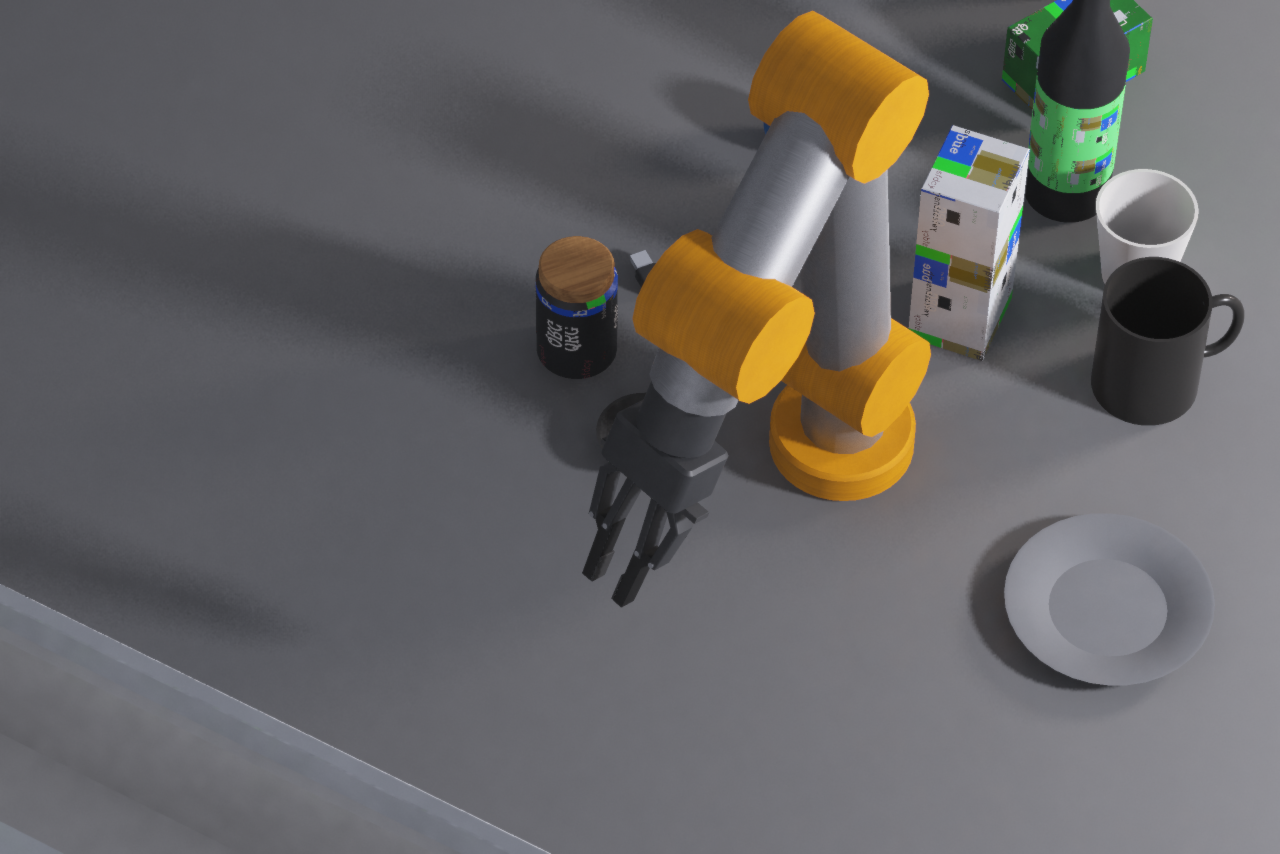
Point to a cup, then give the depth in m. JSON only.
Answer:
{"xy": [1143, 218], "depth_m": 3.943}

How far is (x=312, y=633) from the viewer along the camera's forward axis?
3.717 m

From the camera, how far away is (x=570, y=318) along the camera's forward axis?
3.805m

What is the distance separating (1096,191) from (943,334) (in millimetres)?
203

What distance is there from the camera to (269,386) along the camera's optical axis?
3870mm

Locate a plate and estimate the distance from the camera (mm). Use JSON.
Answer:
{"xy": [1109, 599], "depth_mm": 3740}

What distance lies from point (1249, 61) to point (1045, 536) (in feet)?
1.908

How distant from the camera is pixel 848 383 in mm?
3693

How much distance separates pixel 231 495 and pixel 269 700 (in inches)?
8.24

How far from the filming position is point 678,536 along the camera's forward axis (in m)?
3.516

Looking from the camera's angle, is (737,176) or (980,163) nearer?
(980,163)

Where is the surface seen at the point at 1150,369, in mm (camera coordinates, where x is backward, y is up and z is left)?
(-3793, 48, -425)

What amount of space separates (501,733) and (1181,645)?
21.94 inches

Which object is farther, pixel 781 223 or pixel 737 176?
pixel 737 176

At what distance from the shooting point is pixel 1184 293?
151.00 inches

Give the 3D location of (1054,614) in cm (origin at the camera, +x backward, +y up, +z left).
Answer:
(-373.0, -15.4, -33.9)

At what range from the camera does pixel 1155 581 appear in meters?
3.751

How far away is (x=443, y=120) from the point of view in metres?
4.052

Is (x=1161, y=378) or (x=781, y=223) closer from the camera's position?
(x=781, y=223)
